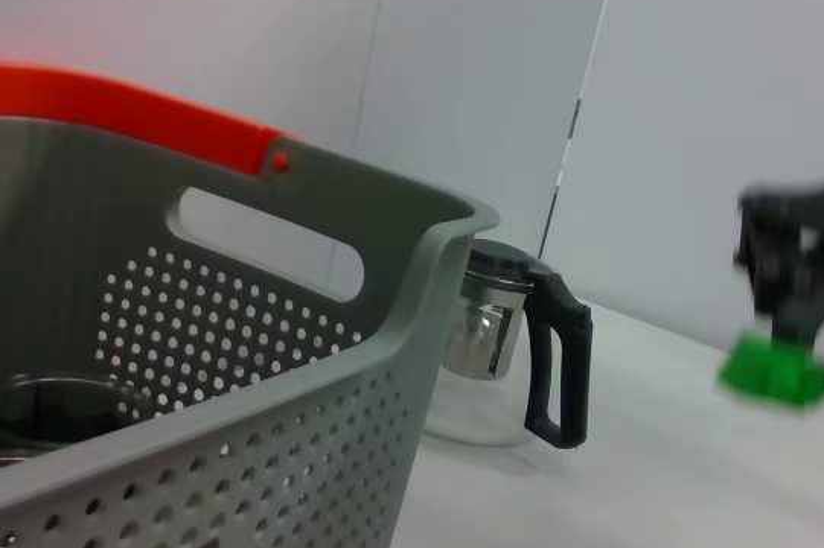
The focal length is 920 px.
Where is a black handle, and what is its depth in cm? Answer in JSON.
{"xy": [553, 308], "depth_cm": 56.3}
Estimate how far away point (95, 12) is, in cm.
46.3
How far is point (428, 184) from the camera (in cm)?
37.9
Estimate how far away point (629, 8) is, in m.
0.940
